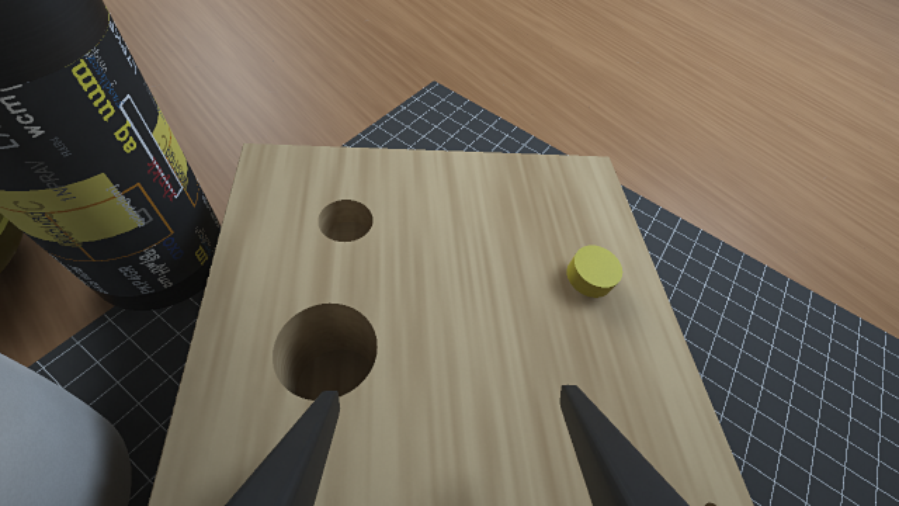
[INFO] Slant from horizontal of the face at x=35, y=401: 89°
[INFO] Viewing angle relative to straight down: 35°
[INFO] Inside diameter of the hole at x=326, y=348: 4 centimeters
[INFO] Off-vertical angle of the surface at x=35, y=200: 0°
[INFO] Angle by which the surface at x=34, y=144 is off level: 90°
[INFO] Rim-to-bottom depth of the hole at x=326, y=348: 5 centimeters
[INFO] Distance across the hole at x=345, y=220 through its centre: 2 centimeters
